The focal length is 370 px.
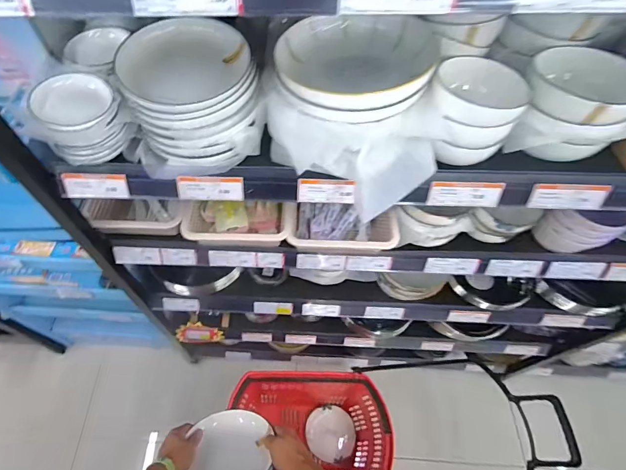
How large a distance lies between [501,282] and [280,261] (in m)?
0.58

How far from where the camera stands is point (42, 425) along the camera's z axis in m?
1.39

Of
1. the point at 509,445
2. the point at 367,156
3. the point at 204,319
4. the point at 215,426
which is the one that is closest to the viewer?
the point at 367,156

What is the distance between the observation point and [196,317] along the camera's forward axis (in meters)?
1.17

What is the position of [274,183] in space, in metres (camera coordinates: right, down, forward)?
(-0.059, -0.075, 0.534)

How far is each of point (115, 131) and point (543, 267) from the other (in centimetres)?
77.7

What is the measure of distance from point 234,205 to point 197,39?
0.990ft

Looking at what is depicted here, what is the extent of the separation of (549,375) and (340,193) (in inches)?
56.52

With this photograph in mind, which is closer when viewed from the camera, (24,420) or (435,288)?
(435,288)

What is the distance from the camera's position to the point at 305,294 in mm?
952

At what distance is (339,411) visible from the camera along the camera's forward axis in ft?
4.60

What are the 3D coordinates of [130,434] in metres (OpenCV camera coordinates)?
(-0.770, 0.832, 1.503)

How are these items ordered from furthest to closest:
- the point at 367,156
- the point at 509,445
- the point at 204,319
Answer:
the point at 509,445, the point at 204,319, the point at 367,156

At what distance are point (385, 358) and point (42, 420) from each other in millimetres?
1380

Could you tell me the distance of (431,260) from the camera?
0.75 metres

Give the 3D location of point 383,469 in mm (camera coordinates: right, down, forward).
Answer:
(185, 641, 1078)

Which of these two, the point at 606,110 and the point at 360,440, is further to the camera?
the point at 360,440

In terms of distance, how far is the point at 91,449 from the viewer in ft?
4.60

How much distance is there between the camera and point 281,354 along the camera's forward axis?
138.0cm

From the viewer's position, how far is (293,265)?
0.73 meters

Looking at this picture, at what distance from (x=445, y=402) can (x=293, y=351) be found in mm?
584

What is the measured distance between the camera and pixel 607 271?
0.78 m

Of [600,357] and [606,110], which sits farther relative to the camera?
[600,357]
